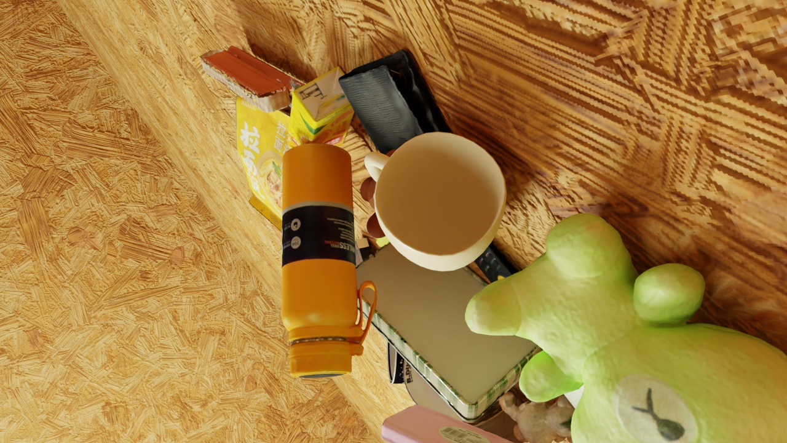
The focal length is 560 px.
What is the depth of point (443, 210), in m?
0.41
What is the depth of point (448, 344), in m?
0.57
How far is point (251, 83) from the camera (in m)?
0.65
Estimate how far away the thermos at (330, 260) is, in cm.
57.8
